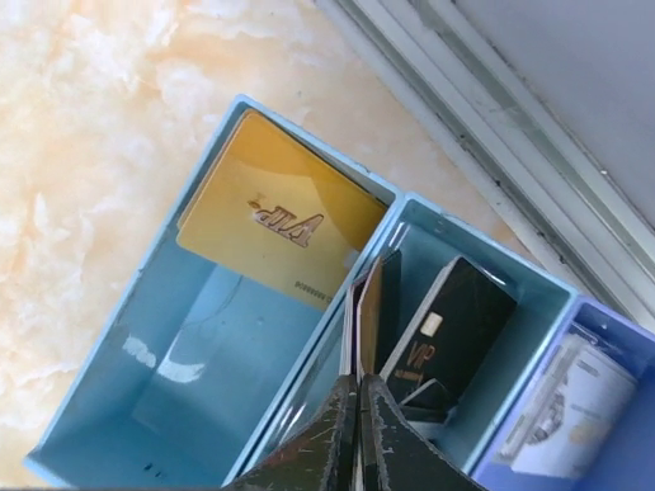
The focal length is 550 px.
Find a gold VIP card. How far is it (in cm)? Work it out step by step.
Location: (278, 218)
Opposite edges: (245, 276), (317, 156)
Size in the image = sqrt((317 - 245)^2 + (276 - 156)^2) = 140 px
Physical size: about 5.5 cm
Depth = focal length * physical size / size in the image = 550 * 5.5 / 140 = 21.6 cm
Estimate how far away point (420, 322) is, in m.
0.196
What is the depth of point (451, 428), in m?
0.221
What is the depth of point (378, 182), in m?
0.204
